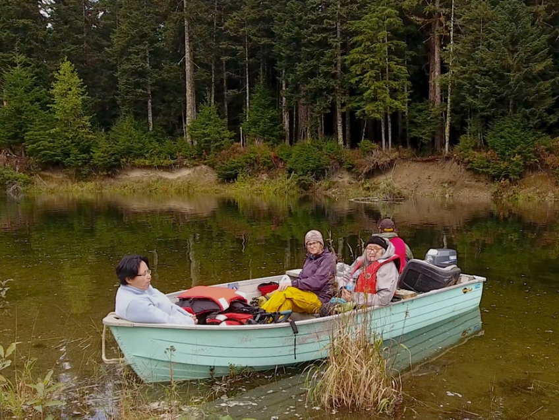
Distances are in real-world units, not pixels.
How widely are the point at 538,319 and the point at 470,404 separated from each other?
11.2 feet

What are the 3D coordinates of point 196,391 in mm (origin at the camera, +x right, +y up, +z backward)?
(-884, -1931, -5882)

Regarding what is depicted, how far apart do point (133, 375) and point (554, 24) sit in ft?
112

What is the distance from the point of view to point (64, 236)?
663 inches

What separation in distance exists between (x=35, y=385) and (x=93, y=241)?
12.1 meters

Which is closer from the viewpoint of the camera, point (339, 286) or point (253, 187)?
point (339, 286)

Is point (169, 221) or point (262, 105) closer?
point (169, 221)

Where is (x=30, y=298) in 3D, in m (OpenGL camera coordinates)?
(-4.32, -1.54, -9.71)

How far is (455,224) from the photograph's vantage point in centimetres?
1820

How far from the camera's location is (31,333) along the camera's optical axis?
25.6 feet

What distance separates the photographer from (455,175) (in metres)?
29.5

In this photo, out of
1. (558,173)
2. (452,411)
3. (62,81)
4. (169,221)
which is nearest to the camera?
(452,411)

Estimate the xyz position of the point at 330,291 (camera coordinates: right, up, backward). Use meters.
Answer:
(0.66, -1.05, -7.09)

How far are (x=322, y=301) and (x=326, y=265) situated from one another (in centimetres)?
48

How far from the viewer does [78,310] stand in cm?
896

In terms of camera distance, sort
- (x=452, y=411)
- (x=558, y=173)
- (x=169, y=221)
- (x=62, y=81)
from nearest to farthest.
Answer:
(x=452, y=411) < (x=169, y=221) < (x=558, y=173) < (x=62, y=81)

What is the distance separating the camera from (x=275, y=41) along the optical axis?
3518 cm

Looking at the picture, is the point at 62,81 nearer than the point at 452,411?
No

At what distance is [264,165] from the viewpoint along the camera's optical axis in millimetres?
33576

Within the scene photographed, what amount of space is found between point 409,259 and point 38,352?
5.70 meters

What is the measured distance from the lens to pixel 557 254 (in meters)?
13.0

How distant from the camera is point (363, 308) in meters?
5.87

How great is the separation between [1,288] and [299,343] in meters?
6.67
